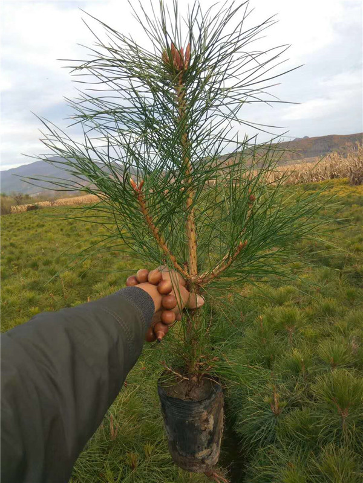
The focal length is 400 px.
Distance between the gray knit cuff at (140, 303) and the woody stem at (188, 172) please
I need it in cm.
Around 25.4 centimeters, point to point.
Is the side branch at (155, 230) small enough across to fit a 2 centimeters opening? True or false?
True
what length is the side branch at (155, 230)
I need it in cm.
It measures roughly 20.4 centimeters.
